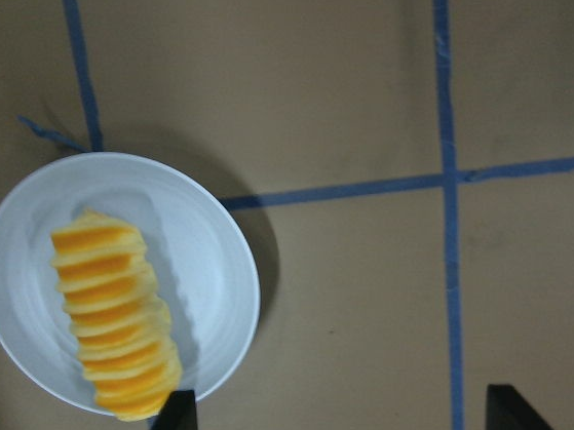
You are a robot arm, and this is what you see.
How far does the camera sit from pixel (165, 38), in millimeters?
about 325 millimeters
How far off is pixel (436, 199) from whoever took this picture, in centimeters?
about 33.7 centimeters
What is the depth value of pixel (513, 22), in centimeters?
about 30.8 centimeters
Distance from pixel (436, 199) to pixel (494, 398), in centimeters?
about 21.7 centimeters
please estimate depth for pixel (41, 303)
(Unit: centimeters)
about 36.9 centimeters
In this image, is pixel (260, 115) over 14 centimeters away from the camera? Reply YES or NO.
YES
